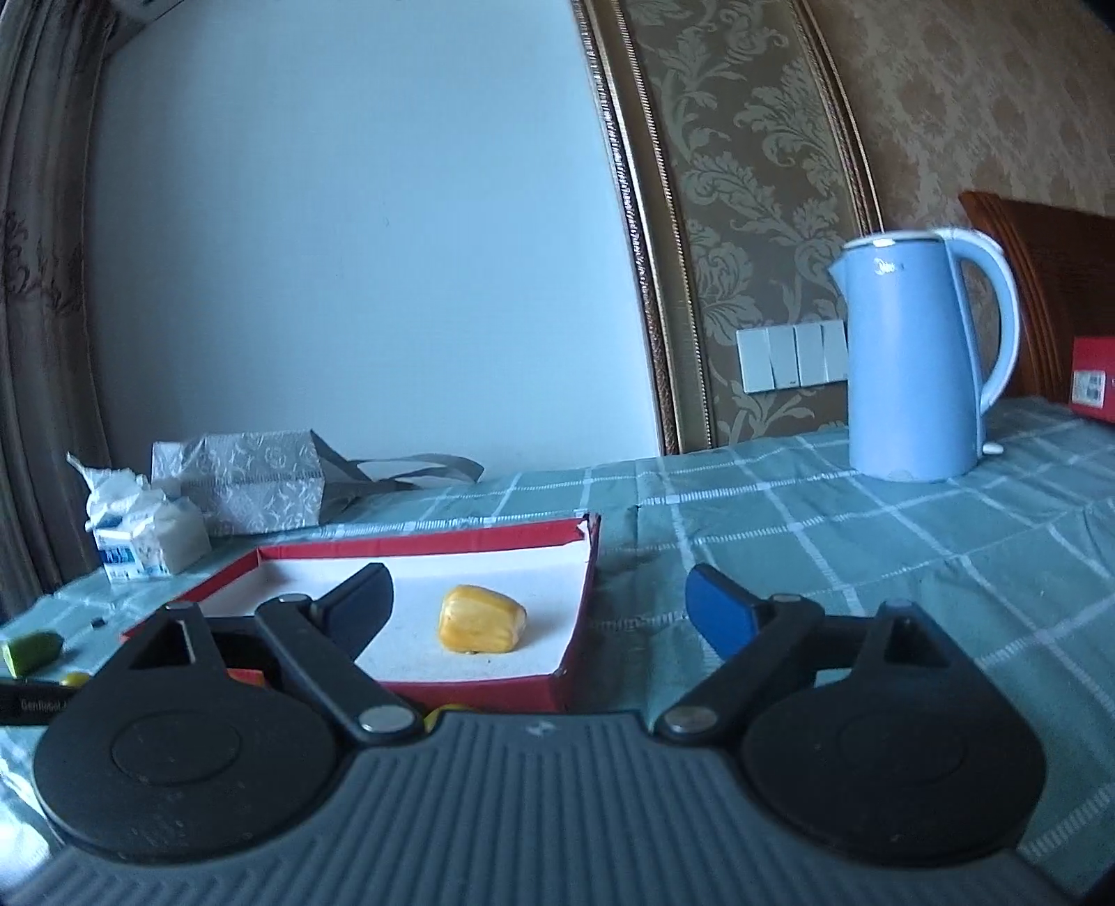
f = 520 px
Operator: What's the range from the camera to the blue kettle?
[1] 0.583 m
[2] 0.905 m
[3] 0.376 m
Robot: [3]
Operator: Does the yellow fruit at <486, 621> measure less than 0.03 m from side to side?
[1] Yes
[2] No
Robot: [2]
